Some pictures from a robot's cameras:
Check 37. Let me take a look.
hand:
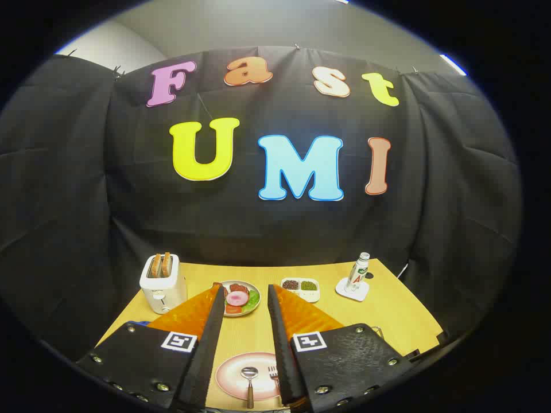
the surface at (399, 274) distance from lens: 890 millimetres
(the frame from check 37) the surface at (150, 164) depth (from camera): 657 millimetres
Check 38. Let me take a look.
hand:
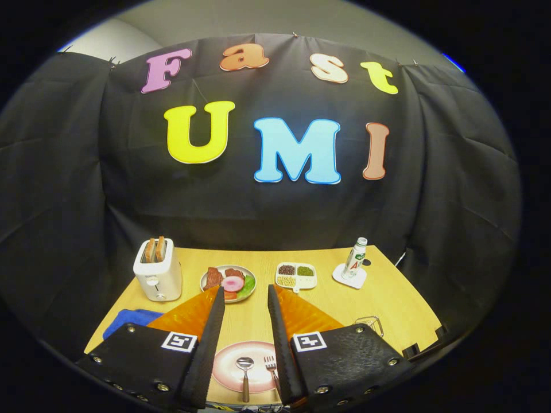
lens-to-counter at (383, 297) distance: 566 millimetres
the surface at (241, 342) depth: 342 millimetres
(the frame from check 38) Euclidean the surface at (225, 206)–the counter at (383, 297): 784 millimetres
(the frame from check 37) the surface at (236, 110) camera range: 663 millimetres
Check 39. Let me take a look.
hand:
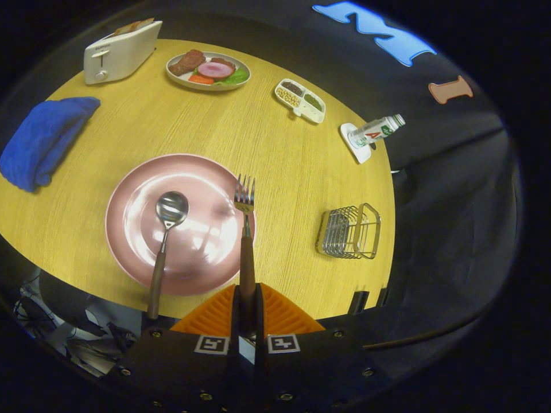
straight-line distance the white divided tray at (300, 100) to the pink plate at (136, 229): 524 millimetres
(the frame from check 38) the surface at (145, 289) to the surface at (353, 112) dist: 1122 millimetres
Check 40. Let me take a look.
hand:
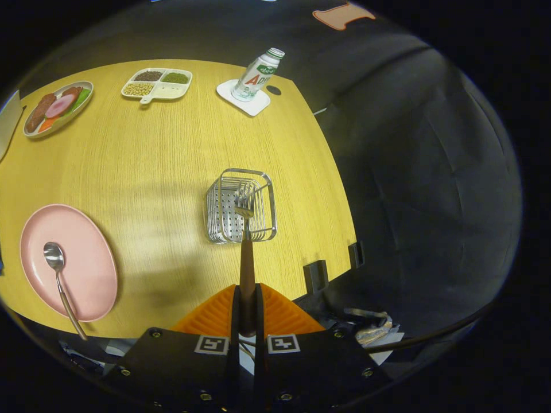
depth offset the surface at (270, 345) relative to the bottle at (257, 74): -275 millimetres
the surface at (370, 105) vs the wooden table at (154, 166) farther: the surface at (370, 105)
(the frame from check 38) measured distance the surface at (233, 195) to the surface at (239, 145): 231 millimetres
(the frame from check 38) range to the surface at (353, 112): 704 millimetres
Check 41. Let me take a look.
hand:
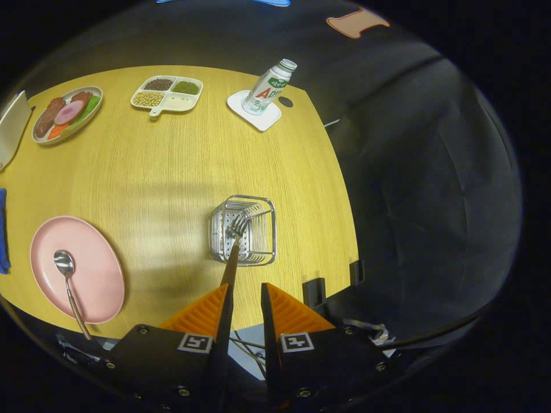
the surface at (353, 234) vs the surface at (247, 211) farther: the surface at (353, 234)
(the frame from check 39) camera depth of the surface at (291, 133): 408 millimetres
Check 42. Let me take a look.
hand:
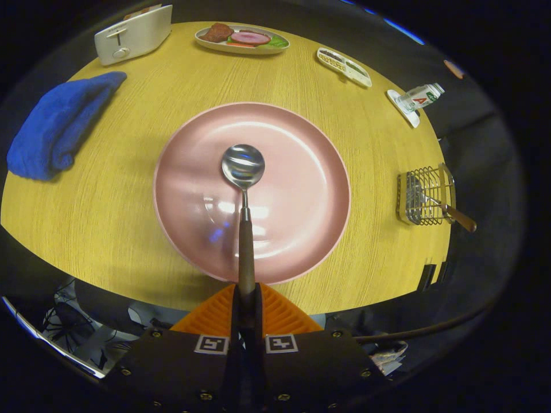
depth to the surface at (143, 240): 153 millimetres
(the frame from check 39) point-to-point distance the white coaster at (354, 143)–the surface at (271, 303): 587 millimetres
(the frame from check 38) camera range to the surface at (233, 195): 756 millimetres
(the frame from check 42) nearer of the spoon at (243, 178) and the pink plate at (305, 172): the spoon
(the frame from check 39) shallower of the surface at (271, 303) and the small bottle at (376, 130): the surface at (271, 303)
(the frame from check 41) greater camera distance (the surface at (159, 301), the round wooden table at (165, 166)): the round wooden table at (165, 166)
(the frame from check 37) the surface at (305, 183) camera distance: 779 millimetres
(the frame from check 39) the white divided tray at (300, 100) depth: 452 millimetres
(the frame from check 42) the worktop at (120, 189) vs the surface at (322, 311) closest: the worktop at (120, 189)
